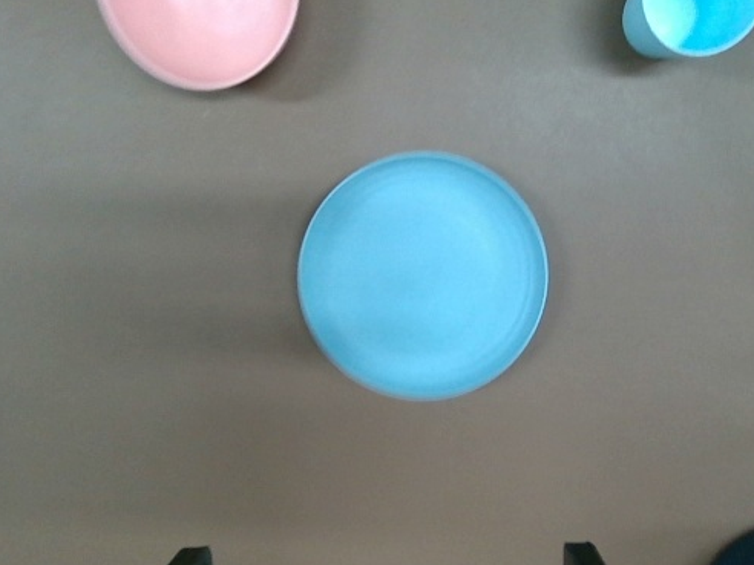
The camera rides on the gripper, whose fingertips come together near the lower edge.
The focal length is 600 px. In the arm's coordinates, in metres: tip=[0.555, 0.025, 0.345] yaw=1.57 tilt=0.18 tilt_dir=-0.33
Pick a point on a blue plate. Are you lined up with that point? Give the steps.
Blue plate: pixel (423, 268)
Spot straight below the gripper: (436, 288)
Gap right in the image ≈ -0.011 m
Gap up in the image ≈ 0.017 m
Image right, in the arm's axes = (cos(yaw), sin(yaw)) = (cos(1.57), sin(1.57)) = (0.001, 1.000)
Image up, in the arm's axes = (-sin(yaw), cos(yaw)) = (-1.000, 0.001)
Move = gap right × image right + gap up × image up = -0.011 × (0.001, 1.000) + 0.017 × (-1.000, 0.001) = (-0.017, -0.011) m
Goal = tip + move = (0.555, 0.025) + (-0.017, -0.011) = (0.538, 0.014) m
Length of the move = √((-0.017)² + (-0.011)²) = 0.02025 m
Lined up (within 0.02 m)? 0.02025 ≥ 0.02, so no
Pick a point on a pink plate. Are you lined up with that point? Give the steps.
Pink plate: pixel (203, 28)
Spot straight below the gripper: (436, 288)
Gap right in the image ≈ -0.172 m
Gap up in the image ≈ 0.201 m
Image right, in the arm's axes = (cos(yaw), sin(yaw)) = (cos(1.57), sin(1.57)) = (0.001, 1.000)
Image up, in the arm's axes = (-sin(yaw), cos(yaw)) = (-1.000, 0.001)
Move = gap right × image right + gap up × image up = -0.172 × (0.001, 1.000) + 0.201 × (-1.000, 0.001) = (-0.201, -0.172) m
Goal = tip + move = (0.555, 0.025) + (-0.201, -0.172) = (0.354, -0.147) m
Length of the move = √((-0.201)² + (-0.172)²) = 0.265 m
Lined up (within 0.02 m)? 0.265 ≥ 0.02, so no
